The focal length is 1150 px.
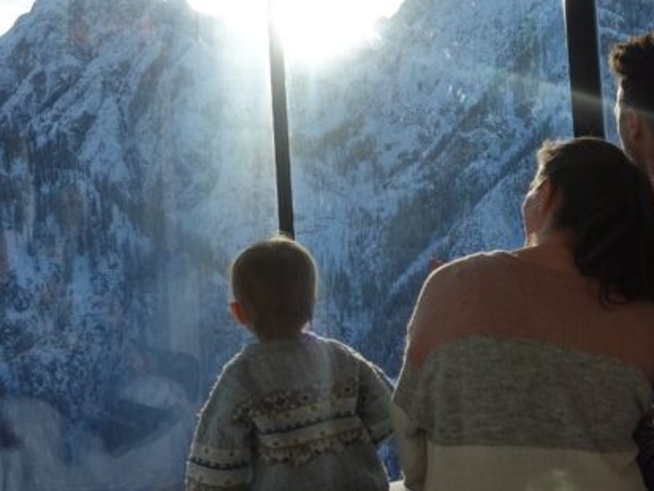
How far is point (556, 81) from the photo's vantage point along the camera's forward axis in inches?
172

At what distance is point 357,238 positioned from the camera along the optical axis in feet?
13.0

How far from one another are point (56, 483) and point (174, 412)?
1.37 ft

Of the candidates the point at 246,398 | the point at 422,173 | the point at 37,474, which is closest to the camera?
the point at 246,398

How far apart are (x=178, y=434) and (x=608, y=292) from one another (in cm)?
208

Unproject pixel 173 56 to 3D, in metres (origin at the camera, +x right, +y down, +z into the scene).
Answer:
(-0.48, -0.59, 3.55)

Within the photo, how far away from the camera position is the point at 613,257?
1610 mm

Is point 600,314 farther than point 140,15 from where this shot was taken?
No

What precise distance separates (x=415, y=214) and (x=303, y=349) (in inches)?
89.4

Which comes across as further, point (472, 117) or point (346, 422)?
point (472, 117)

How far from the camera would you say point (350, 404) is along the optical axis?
1987 millimetres

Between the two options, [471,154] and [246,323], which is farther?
[471,154]

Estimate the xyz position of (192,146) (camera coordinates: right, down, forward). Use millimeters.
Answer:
(-422, -311, 3583)

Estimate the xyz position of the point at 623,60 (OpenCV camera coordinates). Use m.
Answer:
(0.51, -0.32, 1.97)

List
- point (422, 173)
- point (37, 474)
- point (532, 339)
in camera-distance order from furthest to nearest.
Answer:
1. point (422, 173)
2. point (37, 474)
3. point (532, 339)

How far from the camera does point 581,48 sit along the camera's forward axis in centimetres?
429

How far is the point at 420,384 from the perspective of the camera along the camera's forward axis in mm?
1644

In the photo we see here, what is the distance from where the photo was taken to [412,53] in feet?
13.5

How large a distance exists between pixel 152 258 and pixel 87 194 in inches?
11.0

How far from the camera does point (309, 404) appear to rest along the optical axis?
190 centimetres

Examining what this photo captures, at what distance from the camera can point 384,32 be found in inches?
158

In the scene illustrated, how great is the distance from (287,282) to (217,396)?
22 centimetres

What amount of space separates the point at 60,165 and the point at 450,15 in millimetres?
1625
